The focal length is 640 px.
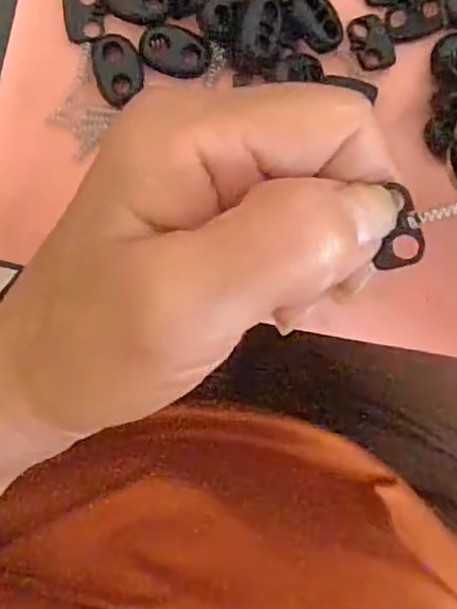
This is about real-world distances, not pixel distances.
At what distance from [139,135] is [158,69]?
77 mm

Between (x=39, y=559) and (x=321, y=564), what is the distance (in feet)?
0.410

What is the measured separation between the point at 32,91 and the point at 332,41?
0.094 meters

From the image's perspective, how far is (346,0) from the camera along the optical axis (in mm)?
197

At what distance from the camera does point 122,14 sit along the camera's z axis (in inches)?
7.30

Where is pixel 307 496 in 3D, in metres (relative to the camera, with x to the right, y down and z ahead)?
(0.036, 0.090, 0.324)

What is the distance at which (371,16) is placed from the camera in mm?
200

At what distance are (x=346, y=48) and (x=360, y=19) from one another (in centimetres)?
1.2

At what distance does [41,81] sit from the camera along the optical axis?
0.183m

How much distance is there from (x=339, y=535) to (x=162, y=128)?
250 mm

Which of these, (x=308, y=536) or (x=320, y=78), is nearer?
(x=320, y=78)

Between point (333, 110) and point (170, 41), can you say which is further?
point (170, 41)

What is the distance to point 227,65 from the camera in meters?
0.192

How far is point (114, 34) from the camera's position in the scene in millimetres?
187

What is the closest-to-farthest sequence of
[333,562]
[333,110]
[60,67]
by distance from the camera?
[333,110] < [60,67] < [333,562]

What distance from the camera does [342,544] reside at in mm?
318

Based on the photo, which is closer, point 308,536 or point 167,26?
point 167,26

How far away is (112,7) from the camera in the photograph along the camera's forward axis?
185 millimetres

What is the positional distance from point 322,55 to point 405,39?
2.7 centimetres

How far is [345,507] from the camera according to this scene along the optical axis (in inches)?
12.89

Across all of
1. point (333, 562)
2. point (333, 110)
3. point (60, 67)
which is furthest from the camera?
point (333, 562)

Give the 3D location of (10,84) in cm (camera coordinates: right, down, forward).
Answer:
(-6.6, -6.7, 18.1)

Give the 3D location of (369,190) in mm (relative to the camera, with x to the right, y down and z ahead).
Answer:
(29, -24, 132)
